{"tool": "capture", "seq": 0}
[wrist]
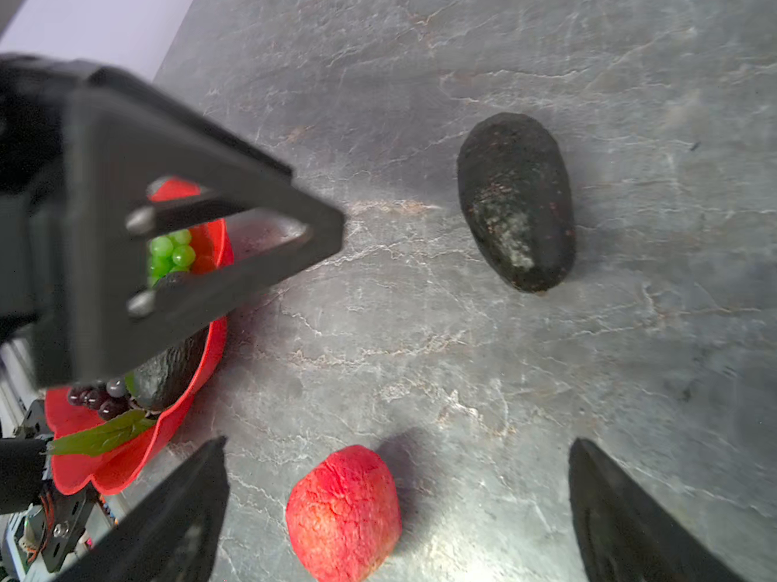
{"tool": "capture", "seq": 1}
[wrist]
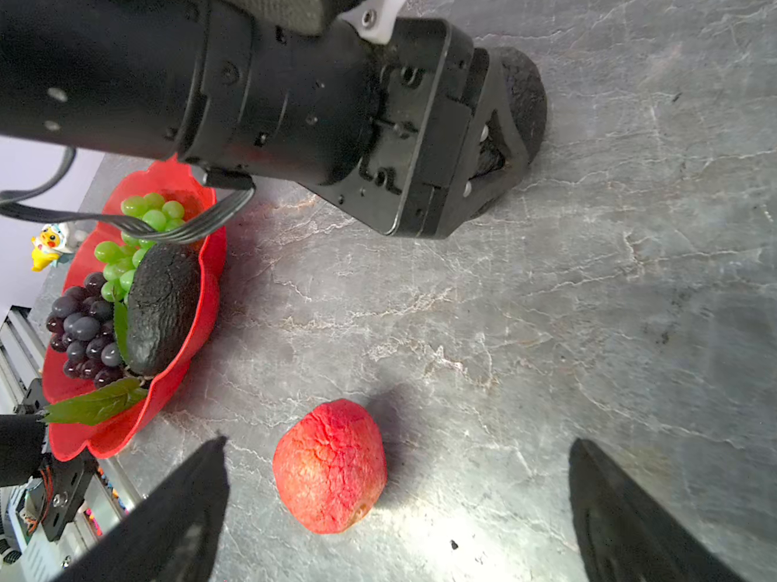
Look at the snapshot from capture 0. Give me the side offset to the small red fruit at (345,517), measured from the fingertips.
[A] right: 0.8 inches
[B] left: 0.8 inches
[B]
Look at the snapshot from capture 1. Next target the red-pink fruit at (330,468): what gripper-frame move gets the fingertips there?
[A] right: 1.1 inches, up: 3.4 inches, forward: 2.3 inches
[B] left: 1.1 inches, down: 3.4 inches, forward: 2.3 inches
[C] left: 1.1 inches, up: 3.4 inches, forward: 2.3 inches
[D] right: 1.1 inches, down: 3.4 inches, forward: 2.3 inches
[B]
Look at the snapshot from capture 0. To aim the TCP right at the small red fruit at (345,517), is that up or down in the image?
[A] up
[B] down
[B]
